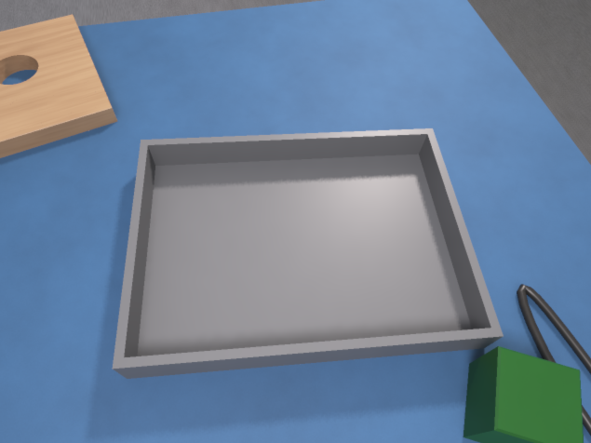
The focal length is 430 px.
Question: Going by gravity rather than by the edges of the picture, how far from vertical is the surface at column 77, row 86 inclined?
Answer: 90 degrees

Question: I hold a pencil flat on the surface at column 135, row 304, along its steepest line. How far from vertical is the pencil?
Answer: 0 degrees

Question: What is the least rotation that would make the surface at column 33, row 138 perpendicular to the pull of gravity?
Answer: 90 degrees

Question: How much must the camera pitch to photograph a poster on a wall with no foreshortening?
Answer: 59 degrees

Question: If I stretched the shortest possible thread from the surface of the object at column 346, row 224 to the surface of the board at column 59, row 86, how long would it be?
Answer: 58 millimeters

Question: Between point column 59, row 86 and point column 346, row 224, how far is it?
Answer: 281 millimeters

